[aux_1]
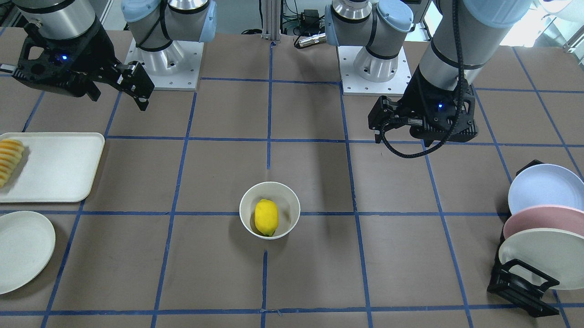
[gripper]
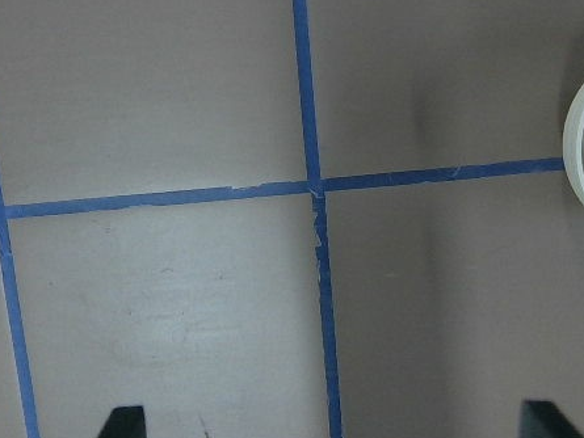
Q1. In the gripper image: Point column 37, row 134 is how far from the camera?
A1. Around 44.3 cm

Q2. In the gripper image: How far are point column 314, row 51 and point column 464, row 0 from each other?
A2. Around 11.2 cm

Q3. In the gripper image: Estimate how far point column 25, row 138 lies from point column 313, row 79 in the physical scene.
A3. Around 21.6 cm

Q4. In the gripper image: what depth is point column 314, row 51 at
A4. Around 43.3 cm

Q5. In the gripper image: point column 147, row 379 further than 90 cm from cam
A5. No

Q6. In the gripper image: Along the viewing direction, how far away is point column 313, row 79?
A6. Around 43.7 cm

